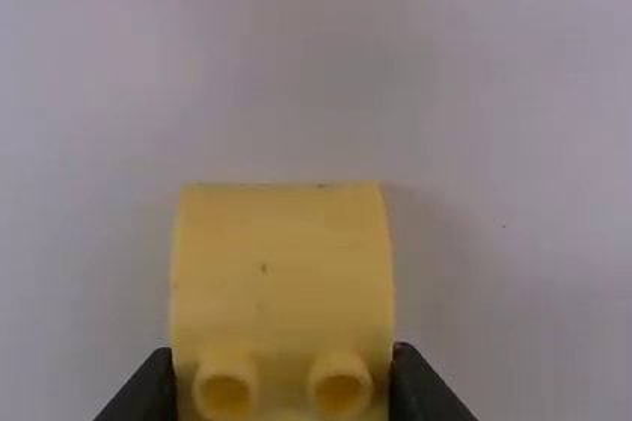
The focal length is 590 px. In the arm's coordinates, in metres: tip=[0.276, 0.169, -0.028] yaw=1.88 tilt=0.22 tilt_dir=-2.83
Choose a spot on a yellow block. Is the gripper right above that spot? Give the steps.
Yellow block: at (279, 282)
Where the gripper would land: (282, 379)
Gap right in the picture: about 0.000 m
Gap up in the picture: about 0.021 m
Picture right, in the arm's axes = (cos(yaw), sin(yaw)) = (cos(1.88), sin(1.88)) = (-0.304, 0.953)
Picture up, in the arm's axes = (-sin(yaw), cos(yaw)) = (-0.953, -0.304)
Move = gap right * picture right + gap up * picture up = 0.000 * (-0.304, 0.953) + 0.021 * (-0.953, -0.304) = (-0.020, -0.006) m
Target = tip + move = (0.276, 0.169) + (-0.020, -0.006) = (0.256, 0.163) m
Length of the move = sqrt((-0.020)^2 + (-0.006)^2) = 0.021 m
Lined up (within 0.02 m)? 0.021 >= 0.02, so no
